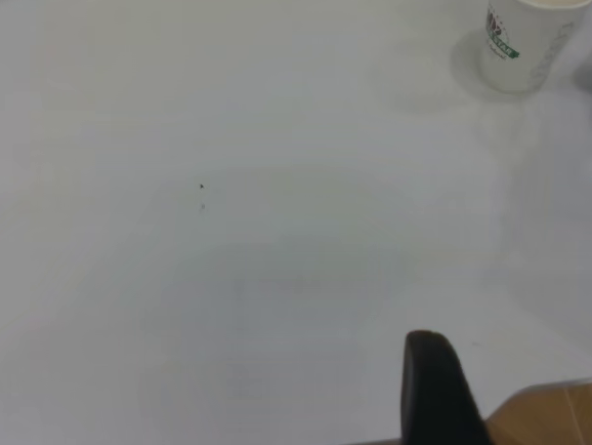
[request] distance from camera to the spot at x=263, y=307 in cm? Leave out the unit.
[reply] 50.0
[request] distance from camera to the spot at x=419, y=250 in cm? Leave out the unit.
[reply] 51.5
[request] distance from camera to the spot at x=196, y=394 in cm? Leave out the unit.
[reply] 47.2
